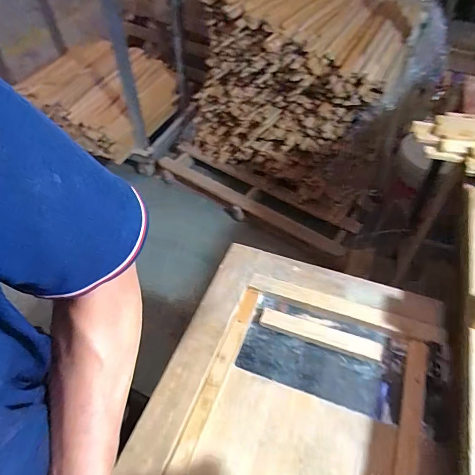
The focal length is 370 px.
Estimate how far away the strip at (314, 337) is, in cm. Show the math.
Edges: (261, 316), (382, 355)
Actual size ≈ 22.2 cm
Size in the image = √((382 - 261)² + (355 - 316)²) = 127 px
Depth = focal length × actual size / size in the image = 370 × 22.2 / 127 = 64.7 cm
